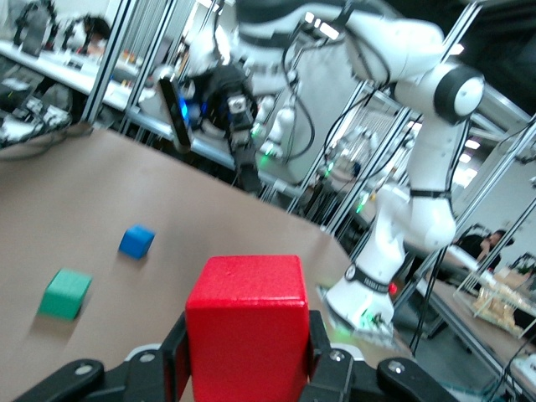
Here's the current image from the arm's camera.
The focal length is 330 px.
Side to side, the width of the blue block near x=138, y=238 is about 57 mm.
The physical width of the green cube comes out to 52 mm.
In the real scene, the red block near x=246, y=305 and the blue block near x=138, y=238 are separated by 627 mm, point to point.
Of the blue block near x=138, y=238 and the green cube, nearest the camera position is the green cube.
